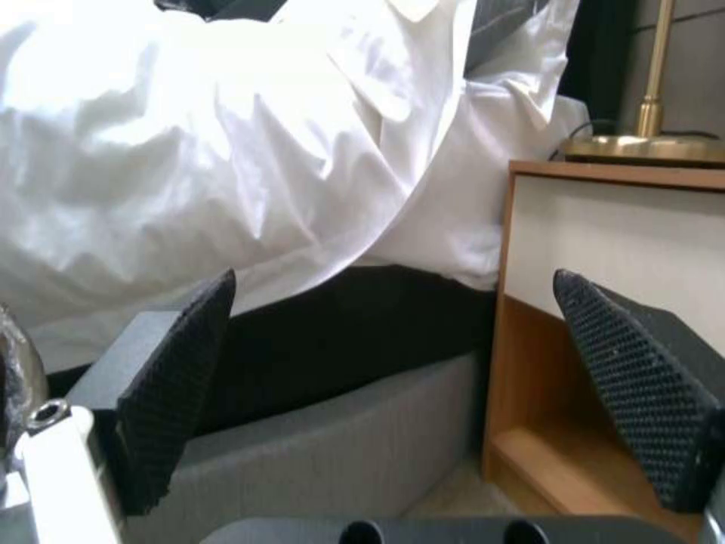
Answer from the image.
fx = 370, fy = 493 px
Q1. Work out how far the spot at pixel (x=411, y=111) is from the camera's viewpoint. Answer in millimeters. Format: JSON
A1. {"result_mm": 412}

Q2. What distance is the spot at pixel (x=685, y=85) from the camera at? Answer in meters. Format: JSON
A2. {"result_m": 0.630}

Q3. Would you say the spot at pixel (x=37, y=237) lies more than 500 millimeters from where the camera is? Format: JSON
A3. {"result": false}

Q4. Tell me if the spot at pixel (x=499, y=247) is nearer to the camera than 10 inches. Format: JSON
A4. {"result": false}

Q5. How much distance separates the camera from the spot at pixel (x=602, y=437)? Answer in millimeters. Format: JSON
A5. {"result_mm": 688}

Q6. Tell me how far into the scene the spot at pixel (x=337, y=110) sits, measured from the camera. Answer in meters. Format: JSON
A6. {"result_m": 0.390}

